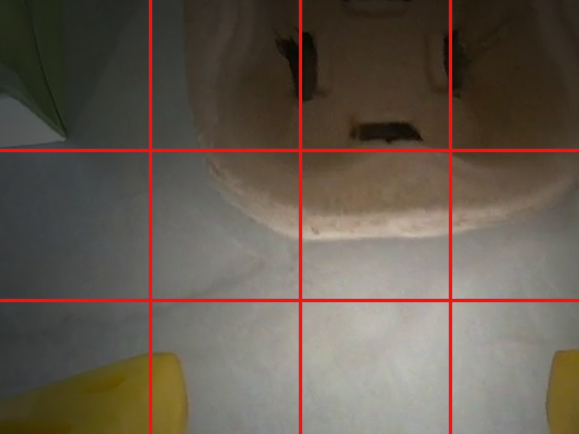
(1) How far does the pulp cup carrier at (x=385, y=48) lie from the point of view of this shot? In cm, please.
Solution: 19 cm.
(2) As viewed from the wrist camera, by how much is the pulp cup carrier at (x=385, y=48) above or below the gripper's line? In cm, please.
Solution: 2 cm up.
